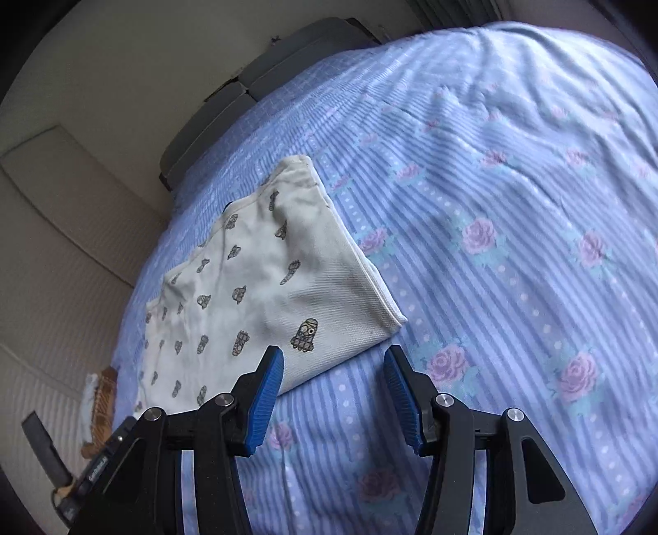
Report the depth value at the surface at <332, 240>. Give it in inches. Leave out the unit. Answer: 6.2
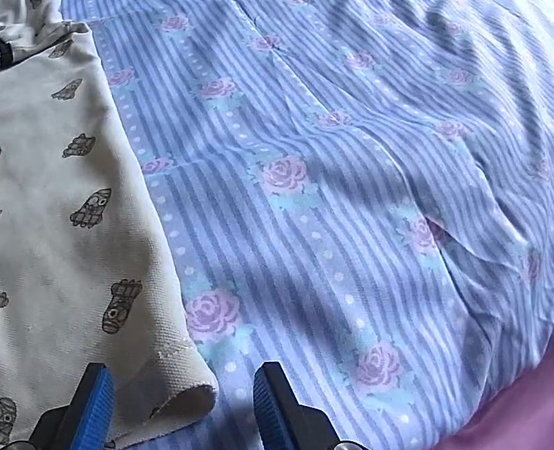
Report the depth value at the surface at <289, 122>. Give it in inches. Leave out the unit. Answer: 8.8
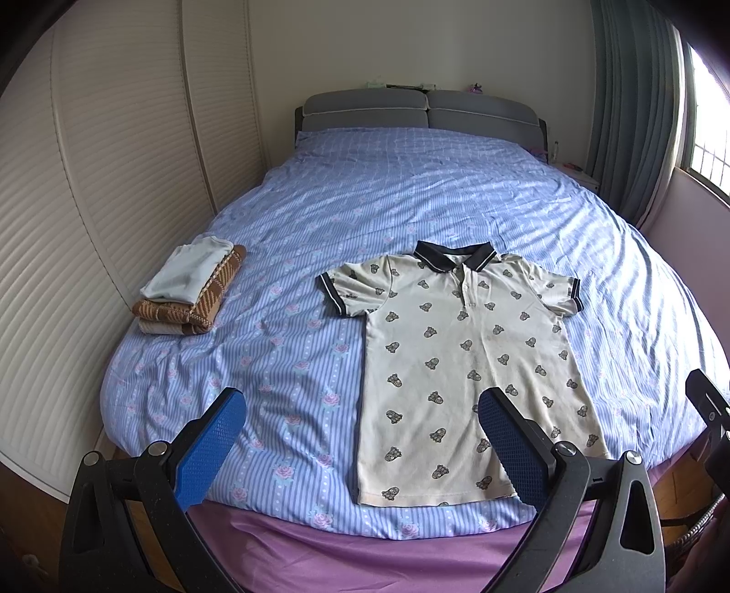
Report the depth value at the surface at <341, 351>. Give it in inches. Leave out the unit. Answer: 17.0
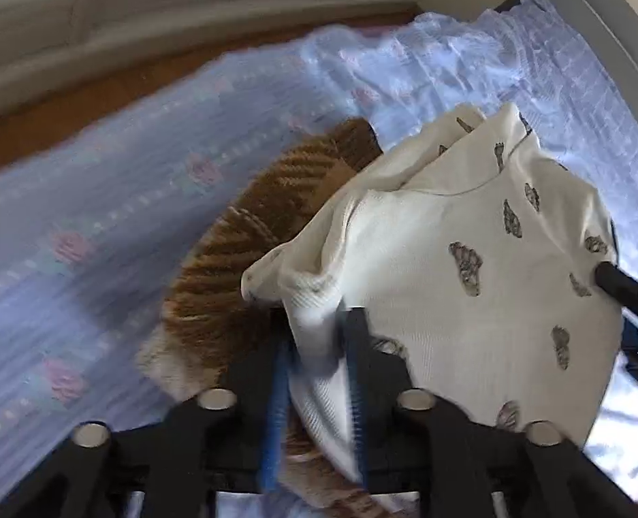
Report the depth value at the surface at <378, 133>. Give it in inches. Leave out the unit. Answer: 12.9
